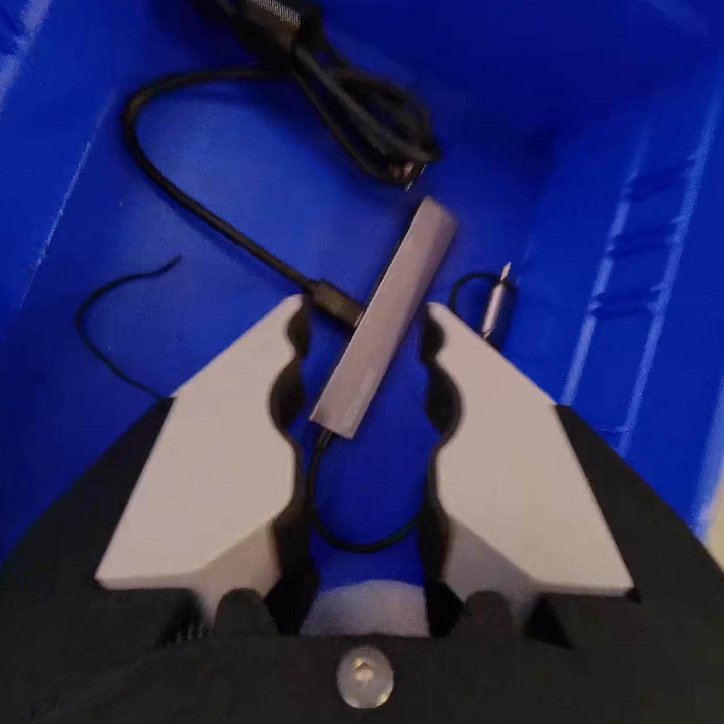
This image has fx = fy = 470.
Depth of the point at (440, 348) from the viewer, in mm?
The depth is 114 mm.
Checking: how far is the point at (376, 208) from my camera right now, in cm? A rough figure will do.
It's roughly 20 cm from the lens.
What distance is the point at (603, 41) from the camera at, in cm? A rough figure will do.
Maybe 16 cm.
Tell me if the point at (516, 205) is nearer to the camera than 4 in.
nope
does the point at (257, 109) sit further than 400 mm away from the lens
nope
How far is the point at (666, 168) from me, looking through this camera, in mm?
About 162 mm.
